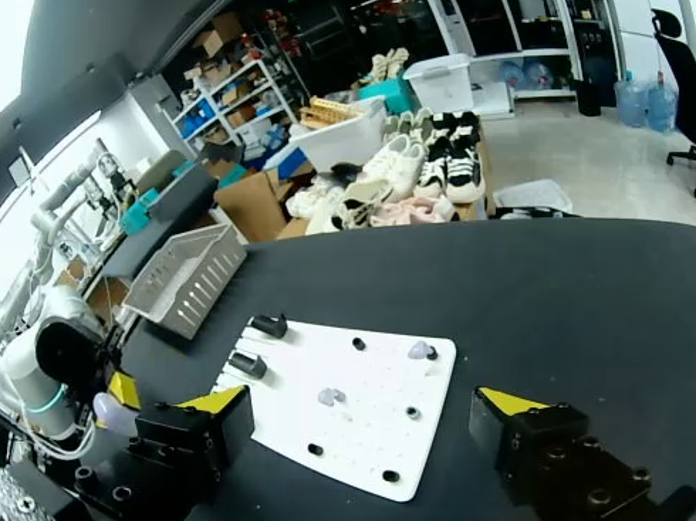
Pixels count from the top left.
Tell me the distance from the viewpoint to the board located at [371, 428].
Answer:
around 24.1 centimeters
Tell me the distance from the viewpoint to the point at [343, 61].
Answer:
around 315.4 centimeters
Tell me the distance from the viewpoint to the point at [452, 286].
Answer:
around 32.5 centimeters
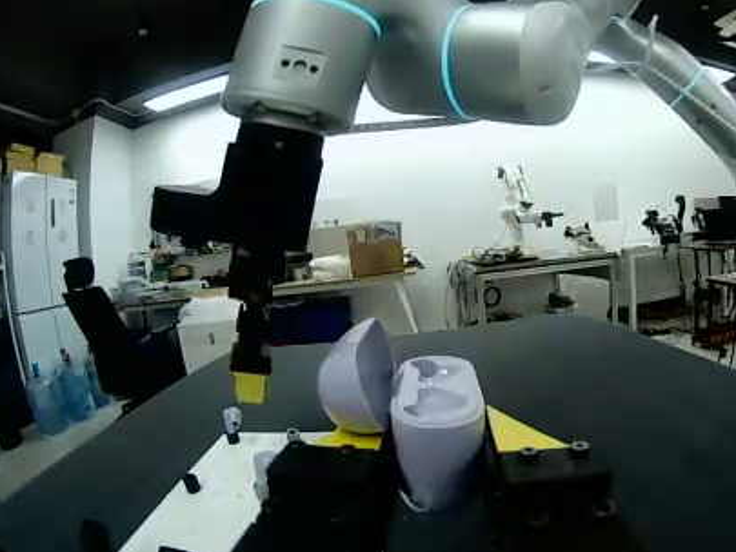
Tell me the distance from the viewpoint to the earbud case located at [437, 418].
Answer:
around 9.4 centimeters
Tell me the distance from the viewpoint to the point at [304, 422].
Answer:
around 36.1 centimeters
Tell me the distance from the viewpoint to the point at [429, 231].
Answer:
around 300.3 centimeters
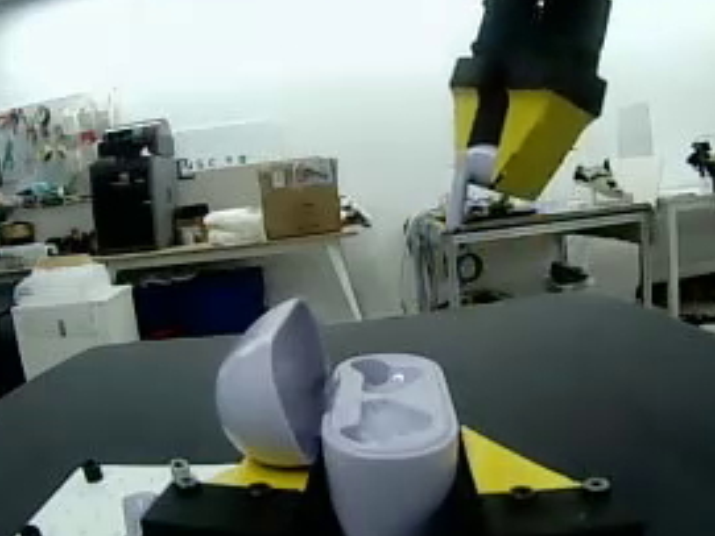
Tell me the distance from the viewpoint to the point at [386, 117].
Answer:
around 299.5 centimeters
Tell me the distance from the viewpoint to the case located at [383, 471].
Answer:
around 8.3 centimeters
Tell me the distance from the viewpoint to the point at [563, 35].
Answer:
around 16.0 centimeters
